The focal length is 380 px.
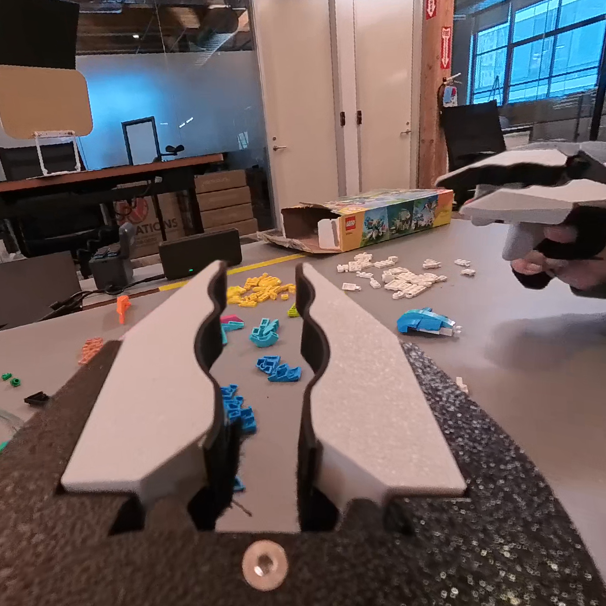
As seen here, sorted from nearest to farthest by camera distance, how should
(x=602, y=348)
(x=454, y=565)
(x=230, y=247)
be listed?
1. (x=454, y=565)
2. (x=602, y=348)
3. (x=230, y=247)

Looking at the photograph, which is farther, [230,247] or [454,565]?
[230,247]

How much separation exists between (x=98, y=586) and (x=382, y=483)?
4.4 centimetres

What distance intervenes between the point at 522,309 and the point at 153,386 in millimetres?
379

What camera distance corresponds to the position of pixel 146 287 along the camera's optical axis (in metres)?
0.545

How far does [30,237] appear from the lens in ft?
6.878

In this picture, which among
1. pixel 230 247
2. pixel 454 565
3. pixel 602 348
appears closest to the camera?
pixel 454 565

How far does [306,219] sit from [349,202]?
0.299 feet

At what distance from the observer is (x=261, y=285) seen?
49.8 cm

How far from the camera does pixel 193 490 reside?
0.070 m

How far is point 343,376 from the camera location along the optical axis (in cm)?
8.6

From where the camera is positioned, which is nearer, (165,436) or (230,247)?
(165,436)

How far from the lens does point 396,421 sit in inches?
3.02

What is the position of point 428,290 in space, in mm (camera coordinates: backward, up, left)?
(-440, 13, -136)

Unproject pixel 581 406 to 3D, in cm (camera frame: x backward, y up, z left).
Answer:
(-24.6, -6.2, -16.4)

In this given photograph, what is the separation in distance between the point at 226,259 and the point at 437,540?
0.573 meters

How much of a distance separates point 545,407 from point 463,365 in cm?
5.8

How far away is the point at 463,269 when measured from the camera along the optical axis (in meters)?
0.495

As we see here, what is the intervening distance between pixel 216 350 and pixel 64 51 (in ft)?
5.740

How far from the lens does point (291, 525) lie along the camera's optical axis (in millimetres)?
176

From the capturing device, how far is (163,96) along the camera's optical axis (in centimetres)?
352.0

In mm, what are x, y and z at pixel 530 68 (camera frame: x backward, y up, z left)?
(-5189, 2990, -2855)
